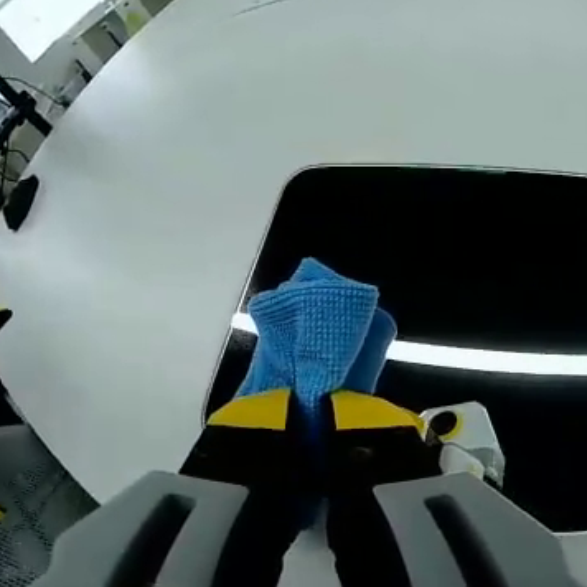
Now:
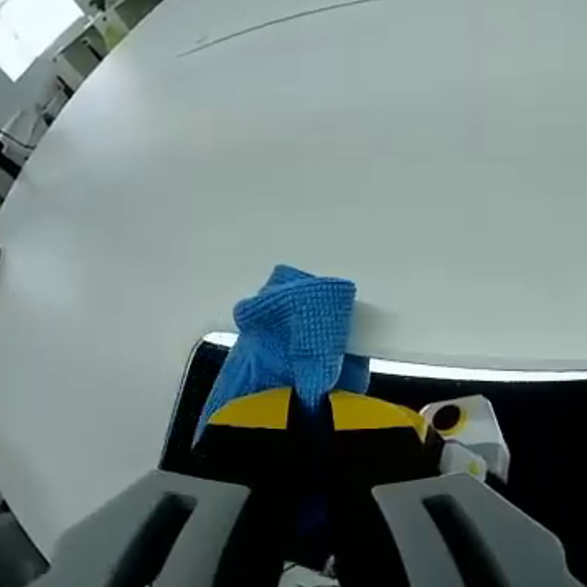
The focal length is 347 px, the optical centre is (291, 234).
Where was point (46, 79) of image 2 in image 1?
[65, 62]
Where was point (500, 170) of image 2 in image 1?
[507, 68]
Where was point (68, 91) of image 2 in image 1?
[86, 75]
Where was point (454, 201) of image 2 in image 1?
[476, 82]
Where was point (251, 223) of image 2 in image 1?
[324, 101]
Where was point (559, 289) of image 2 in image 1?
[557, 127]
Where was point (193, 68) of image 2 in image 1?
[249, 21]
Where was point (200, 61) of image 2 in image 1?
[255, 17]
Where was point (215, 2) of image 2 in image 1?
out of view
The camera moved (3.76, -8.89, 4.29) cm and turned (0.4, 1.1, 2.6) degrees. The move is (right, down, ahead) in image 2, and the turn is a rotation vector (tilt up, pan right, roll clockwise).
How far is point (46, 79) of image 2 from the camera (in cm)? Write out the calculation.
Same point in image 1: (65, 62)
Lens distortion: too large to triangulate
Depth: about 353.0 cm
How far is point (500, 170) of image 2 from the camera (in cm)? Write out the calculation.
Same point in image 1: (507, 68)
Lens distortion: too large to triangulate
Depth: about 14.6 cm
